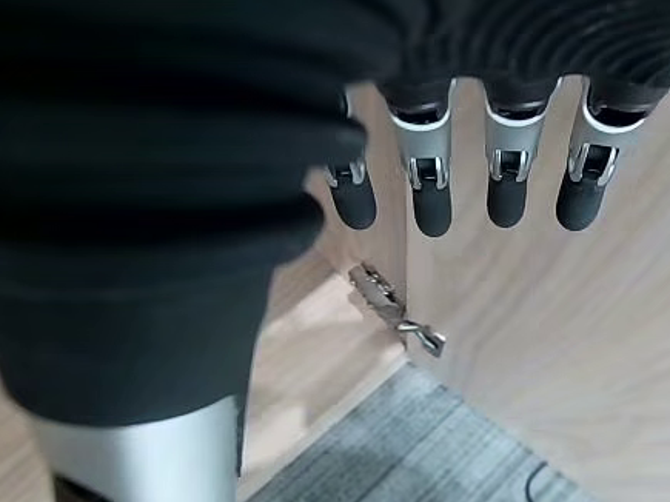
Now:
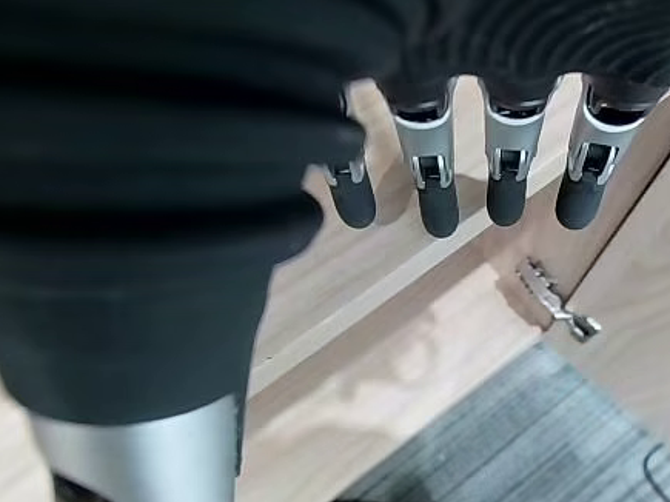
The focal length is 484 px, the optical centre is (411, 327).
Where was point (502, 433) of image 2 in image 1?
[374, 466]
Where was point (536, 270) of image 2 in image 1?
[372, 277]
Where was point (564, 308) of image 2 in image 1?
[405, 318]
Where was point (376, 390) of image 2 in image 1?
hidden
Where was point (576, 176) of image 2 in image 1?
on the gripper
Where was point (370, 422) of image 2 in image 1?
hidden
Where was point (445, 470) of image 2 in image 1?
out of view
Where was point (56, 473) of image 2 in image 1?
on the gripper
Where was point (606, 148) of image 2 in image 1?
on the gripper
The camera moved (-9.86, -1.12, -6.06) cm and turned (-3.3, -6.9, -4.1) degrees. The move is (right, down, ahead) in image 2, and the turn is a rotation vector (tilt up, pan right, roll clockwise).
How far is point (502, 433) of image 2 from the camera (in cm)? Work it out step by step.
In image 1: (374, 466)
Lens distortion: small
With the camera's turn undone = (374, 466) rotated by (3.3, 6.9, 4.1) degrees = (424, 435)
Shift in x = 424 - 502 = -78 px
Pixels from centre = 424 - 411 = 13 px
Depth = (focal length * move right - pixels from centre * move ahead) / shift = (484 * (-9.86) - 13 * (-6.06)) / (-78) = (-4772.24 - (-78.78)) / (-78) = -4693.46 / (-78) = 60.2 cm
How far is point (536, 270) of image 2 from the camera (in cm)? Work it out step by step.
In image 1: (372, 277)
Lens distortion: small
With the camera's turn undone = (372, 277) rotated by (3.3, 6.9, 4.1) degrees = (435, 248)
Shift in x = 435 - 536 = -101 px
Pixels from centre = 435 - 411 = 24 px
Depth = (focal length * move right - pixels from centre * move ahead) / shift = (484 * (-9.86) - 24 * (-6.06)) / (-101) = (-4772.24 - (-145.44)) / (-101) = -4626.8 / (-101) = 45.8 cm
